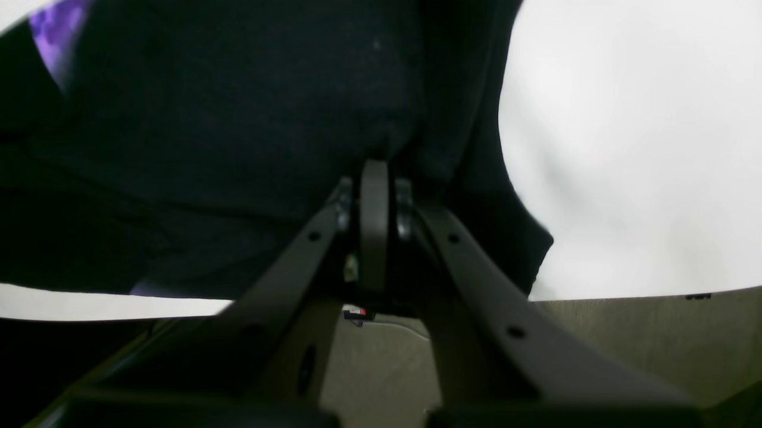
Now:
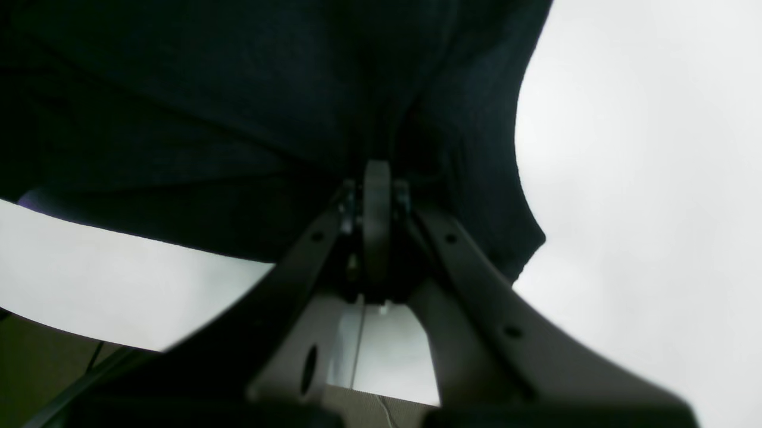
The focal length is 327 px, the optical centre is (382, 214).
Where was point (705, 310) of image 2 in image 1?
[590, 154]
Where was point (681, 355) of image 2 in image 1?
[585, 206]
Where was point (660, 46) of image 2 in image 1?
out of view
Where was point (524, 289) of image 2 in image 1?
hidden
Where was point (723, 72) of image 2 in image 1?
out of view
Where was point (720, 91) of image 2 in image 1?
out of view
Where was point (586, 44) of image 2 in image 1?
out of view
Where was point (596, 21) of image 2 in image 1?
out of view
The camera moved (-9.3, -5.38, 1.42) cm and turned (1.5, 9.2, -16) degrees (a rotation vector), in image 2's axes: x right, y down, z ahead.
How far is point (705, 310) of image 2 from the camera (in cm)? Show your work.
In image 1: (590, 154)
Lens distortion: small
With the camera's turn undone = (590, 154) rotated by (-1.5, -9.2, 16) degrees = (529, 215)
Parallax in x = 529 − 705 = -176 px
Pixels from centre = 529 − 382 = 147 px
Depth = (focal length × move right − pixels from centre × move ahead) ÷ parallax = (327 × (-9.3) − 147 × 1.42) ÷ (-176) = (-3041.1 − 208.74) ÷ (-176) = -3249.84 ÷ (-176) = 18.5 cm
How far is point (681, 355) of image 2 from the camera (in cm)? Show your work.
In image 1: (585, 206)
Lens distortion: small
With the camera's turn undone = (585, 206) rotated by (-1.5, -9.2, 16) degrees = (513, 260)
Parallax in x = 513 − 681 = -168 px
Pixels from centre = 513 − 382 = 131 px
Depth = (focal length × move right − pixels from centre × move ahead) ÷ parallax = (327 × (-9.3) − 131 × 1.42) ÷ (-168) = (-3041.1 − 186.02) ÷ (-168) = -3227.12 ÷ (-168) = 19.2 cm
